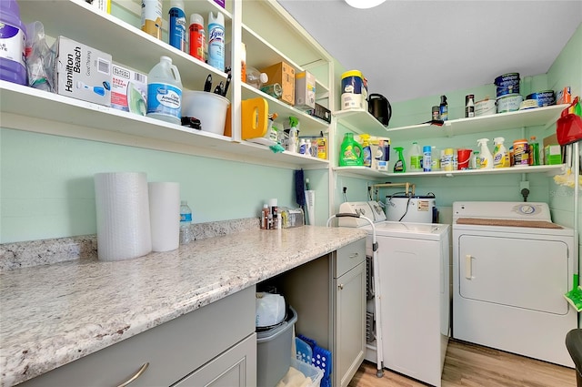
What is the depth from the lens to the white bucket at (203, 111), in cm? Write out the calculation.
Edge pixels: (181, 107), (226, 115)
Physical size across the line of sight ≈ 20.5 cm
Apparent size = √((226 - 181)² + (115 - 107)²) = 46 px
Focal length ≈ 240 px
Depth = focal length · physical size / apparent size = 240 · 20.5 / 46 = 107.0 cm
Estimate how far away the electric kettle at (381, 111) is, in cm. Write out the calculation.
Edge pixels: (368, 96), (391, 117)
Physical size across the line of sight ≈ 31.5 cm
Apparent size = √((391 - 368)² + (117 - 96)²) = 31 px
Depth = focal length · physical size / apparent size = 240 · 31.5 / 31 = 243.9 cm
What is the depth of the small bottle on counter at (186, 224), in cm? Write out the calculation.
Edge pixels: (186, 201), (185, 243)
Physical size across the line of sight ≈ 20.8 cm
Apparent size = √((186 - 185)² + (243 - 201)²) = 42 px
Depth = focal length · physical size / apparent size = 240 · 20.8 / 42 = 118.9 cm
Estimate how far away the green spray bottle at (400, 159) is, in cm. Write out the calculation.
Edge pixels: (399, 146), (399, 172)
Physical size across the line of sight ≈ 28.5 cm
Apparent size = 172 - 146 = 26 px
Depth = focal length · physical size / apparent size = 240 · 28.5 / 26 = 263.1 cm
